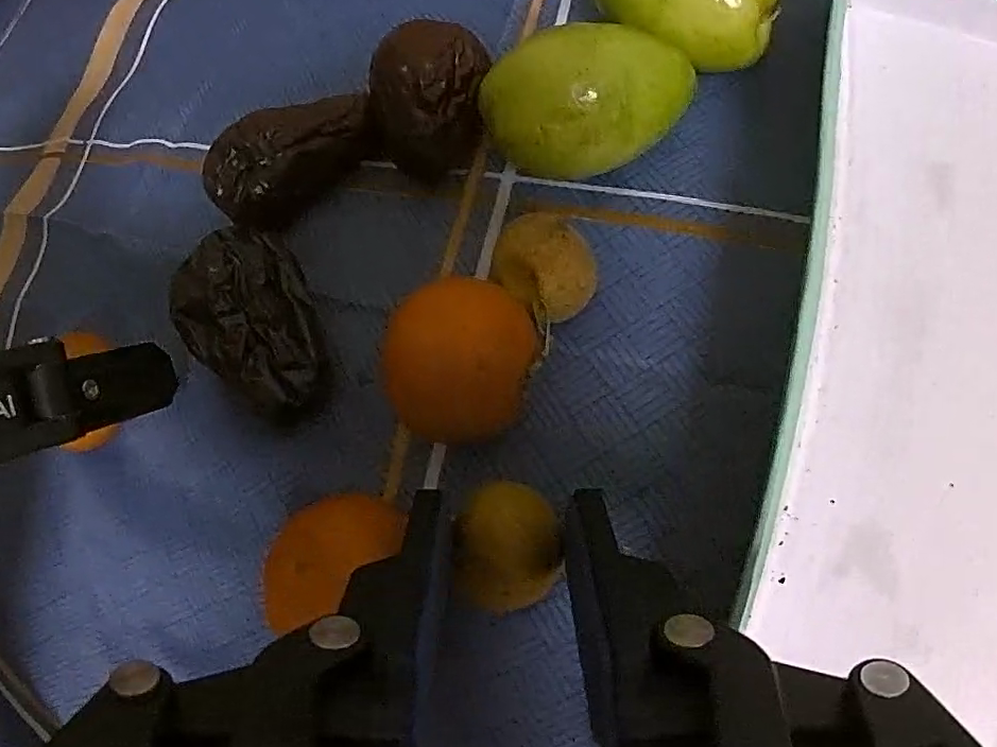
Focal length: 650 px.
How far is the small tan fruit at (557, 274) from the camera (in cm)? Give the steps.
True size ≈ 2.6 cm
Endpoints: (505, 226), (588, 303)
Size in the image = √((588 - 505)² + (303 - 226)²) = 113 px
Depth = focal length × true size / size in the image = 650 × 2.6 / 113 = 15.0 cm
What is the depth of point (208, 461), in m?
0.17
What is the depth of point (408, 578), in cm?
9.2
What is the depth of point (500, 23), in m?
0.19
